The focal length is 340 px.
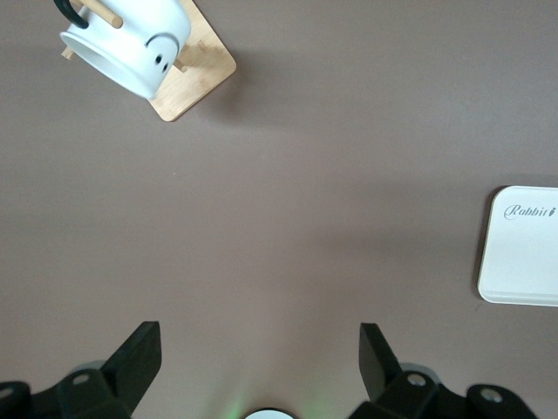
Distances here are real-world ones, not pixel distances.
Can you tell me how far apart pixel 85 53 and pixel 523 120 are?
0.650 meters

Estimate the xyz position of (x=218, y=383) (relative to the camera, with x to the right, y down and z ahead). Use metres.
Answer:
(-0.132, 0.356, 0.702)

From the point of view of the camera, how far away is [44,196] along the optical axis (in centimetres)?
63.7

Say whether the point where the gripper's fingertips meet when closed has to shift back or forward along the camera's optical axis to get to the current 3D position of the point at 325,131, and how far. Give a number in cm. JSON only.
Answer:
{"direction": "forward", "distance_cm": 42.5}

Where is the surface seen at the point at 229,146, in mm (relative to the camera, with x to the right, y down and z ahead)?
(-93, -119, 602)

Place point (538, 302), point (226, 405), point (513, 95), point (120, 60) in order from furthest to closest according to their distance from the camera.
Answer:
1. point (226, 405)
2. point (538, 302)
3. point (513, 95)
4. point (120, 60)

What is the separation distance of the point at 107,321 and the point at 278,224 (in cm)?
40.6

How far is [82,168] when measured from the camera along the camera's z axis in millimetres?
623

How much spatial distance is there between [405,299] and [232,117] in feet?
1.536

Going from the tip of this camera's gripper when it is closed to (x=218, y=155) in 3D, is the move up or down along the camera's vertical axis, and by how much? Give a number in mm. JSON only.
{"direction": "up", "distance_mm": 165}

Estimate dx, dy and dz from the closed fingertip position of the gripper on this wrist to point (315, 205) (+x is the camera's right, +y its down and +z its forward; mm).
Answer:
(71, -76, 452)

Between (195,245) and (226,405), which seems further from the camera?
(226,405)

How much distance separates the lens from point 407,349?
2.185 ft

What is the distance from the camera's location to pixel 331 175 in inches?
23.81

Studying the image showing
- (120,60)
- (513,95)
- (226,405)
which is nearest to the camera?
(120,60)

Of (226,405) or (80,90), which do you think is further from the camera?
(226,405)

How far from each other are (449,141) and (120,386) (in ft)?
2.002

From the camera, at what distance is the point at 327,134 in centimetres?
59.1

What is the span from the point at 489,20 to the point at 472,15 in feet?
0.092

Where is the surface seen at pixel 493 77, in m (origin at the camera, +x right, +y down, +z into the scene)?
(0.352, -0.227, 0.559)

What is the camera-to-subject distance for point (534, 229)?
601 millimetres

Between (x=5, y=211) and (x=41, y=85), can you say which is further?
(x=5, y=211)

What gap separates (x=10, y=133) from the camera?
2.020 ft

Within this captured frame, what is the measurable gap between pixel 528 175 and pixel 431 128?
0.632ft

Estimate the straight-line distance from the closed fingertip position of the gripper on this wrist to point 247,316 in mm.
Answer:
526

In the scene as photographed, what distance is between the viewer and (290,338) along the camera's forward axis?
0.673m

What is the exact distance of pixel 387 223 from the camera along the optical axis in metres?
0.617
